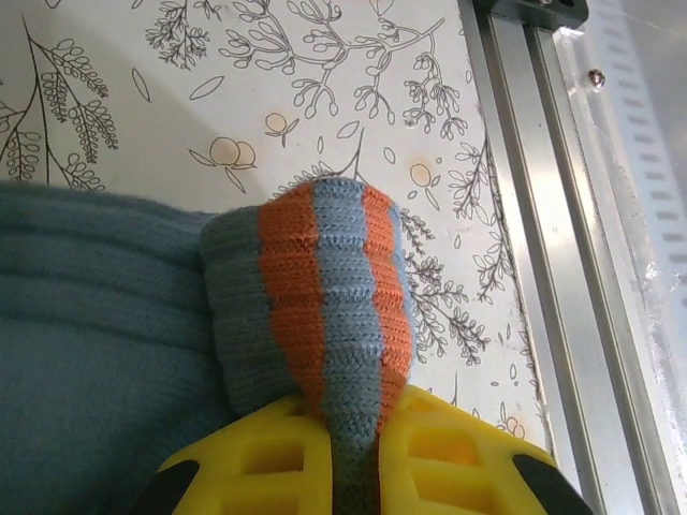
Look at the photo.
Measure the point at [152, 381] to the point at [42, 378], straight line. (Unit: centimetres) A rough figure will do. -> roughly 2 cm
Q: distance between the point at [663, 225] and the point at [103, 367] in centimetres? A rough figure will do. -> roughly 25 cm
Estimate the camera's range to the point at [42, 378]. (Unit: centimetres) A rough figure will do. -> roughly 9 cm
